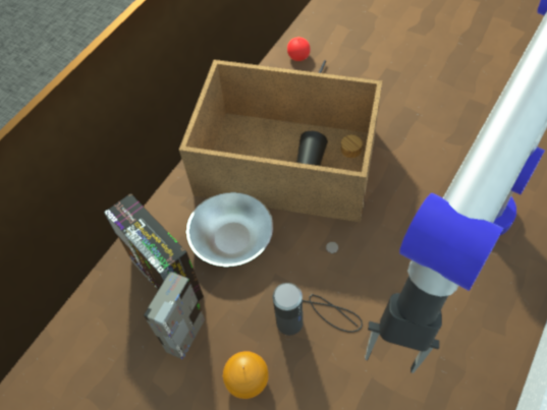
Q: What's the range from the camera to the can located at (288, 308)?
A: 41.6 inches.
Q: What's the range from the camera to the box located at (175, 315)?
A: 41.0 inches.
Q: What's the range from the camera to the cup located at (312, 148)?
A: 52.5 inches.
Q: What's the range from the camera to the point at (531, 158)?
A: 42.2 inches.
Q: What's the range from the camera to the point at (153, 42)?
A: 63.8 inches.
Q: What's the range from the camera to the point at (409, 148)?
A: 55.0 inches.
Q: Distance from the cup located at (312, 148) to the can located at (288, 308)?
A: 16.5 inches.
